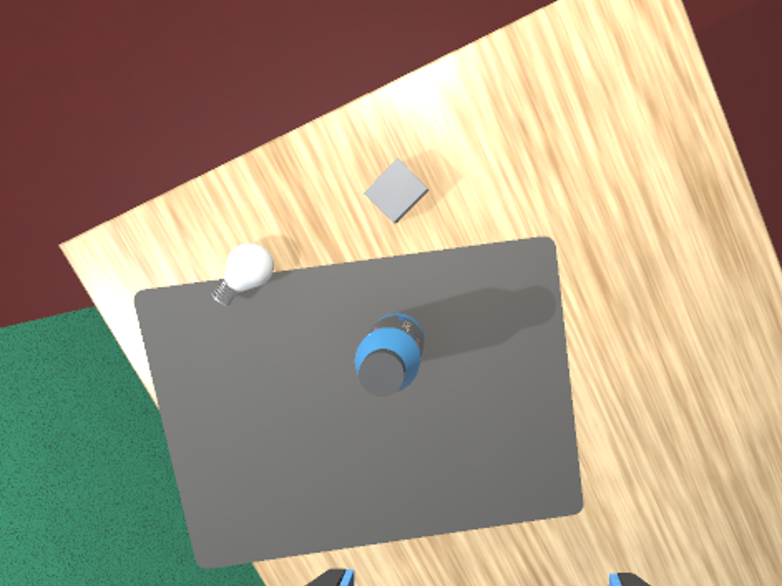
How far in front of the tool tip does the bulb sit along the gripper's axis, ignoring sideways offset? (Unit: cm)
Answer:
33.4
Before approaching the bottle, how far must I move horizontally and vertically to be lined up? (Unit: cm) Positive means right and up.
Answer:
-6.2, 1.2
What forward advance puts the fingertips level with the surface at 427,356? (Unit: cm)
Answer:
38.0
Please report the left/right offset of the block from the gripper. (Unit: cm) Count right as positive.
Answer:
-6.9
